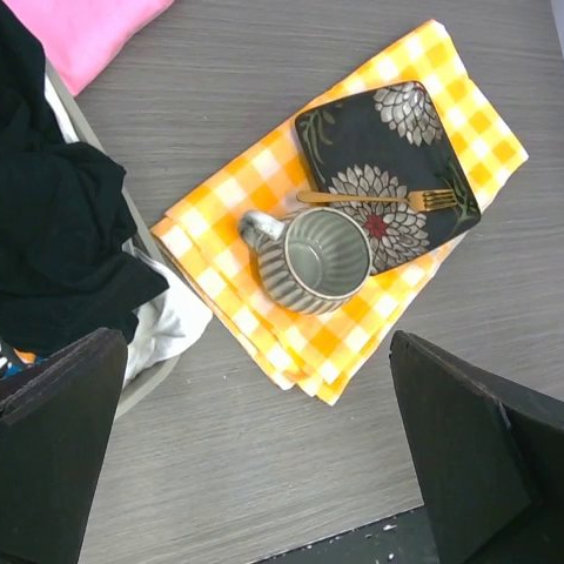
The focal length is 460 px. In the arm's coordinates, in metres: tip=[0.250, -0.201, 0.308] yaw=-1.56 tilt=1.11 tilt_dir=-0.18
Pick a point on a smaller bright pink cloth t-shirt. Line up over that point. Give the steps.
Smaller bright pink cloth t-shirt: at (82, 34)
Going straight down, the gripper lands at: (154, 364)
Offset right in the image ≈ -0.075 m
Offset up in the image ≈ 0.291 m
Image right, in the arm's axes = (cos(yaw), sin(yaw)) = (cos(-1.56), sin(-1.56)) = (0.011, -1.000)
Image up, in the arm's axes = (-sin(yaw), cos(yaw)) = (1.000, 0.011)
Move = offset right × image right + offset up × image up = -0.075 × (0.011, -1.000) + 0.291 × (1.000, 0.011) = (0.290, 0.078) m
Target = tip + move = (0.250, -0.201) + (0.290, 0.078) = (0.540, -0.123) m
Distance to move = √(0.290² + 0.078²) = 0.300 m
Lined up to begin with (within 0.02 m)? 0.300 ≥ 0.02, so no
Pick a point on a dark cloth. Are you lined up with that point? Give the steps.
Dark cloth: at (12, 222)
Going straight down, the gripper lands at: (154, 364)
Offset right in the image ≈ -0.110 m
Offset up in the image ≈ 0.102 m
Image right, in the arm's axes = (cos(yaw), sin(yaw)) = (cos(-1.56), sin(-1.56)) = (0.011, -1.000)
Image up, in the arm's axes = (-sin(yaw), cos(yaw)) = (1.000, 0.011)
Move = offset right × image right + offset up × image up = -0.110 × (0.011, -1.000) + 0.102 × (1.000, 0.011) = (0.101, 0.111) m
Target = tip + move = (0.250, -0.201) + (0.101, 0.111) = (0.351, -0.090) m
Distance to move = √(0.101² + 0.111²) = 0.150 m
Lined up (within 0.02 m)? 0.150 ≥ 0.02, so no
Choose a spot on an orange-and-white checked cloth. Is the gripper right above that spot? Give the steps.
Orange-and-white checked cloth: at (315, 353)
Going straight down, the gripper lands at: (154, 364)
Offset right in the image ≈ 0.162 m
Offset up in the image ≈ 0.013 m
Image right, in the arm's axes = (cos(yaw), sin(yaw)) = (cos(-1.56), sin(-1.56)) = (0.011, -1.000)
Image up, in the arm's axes = (-sin(yaw), cos(yaw)) = (1.000, 0.011)
Move = offset right × image right + offset up × image up = 0.162 × (0.011, -1.000) + 0.013 × (1.000, 0.011) = (0.015, -0.162) m
Target = tip + move = (0.250, -0.201) + (0.015, -0.162) = (0.265, -0.363) m
Distance to move = √(0.015² + (-0.162)²) = 0.163 m
Lined up (within 0.02 m)? 0.163 ≥ 0.02, so no
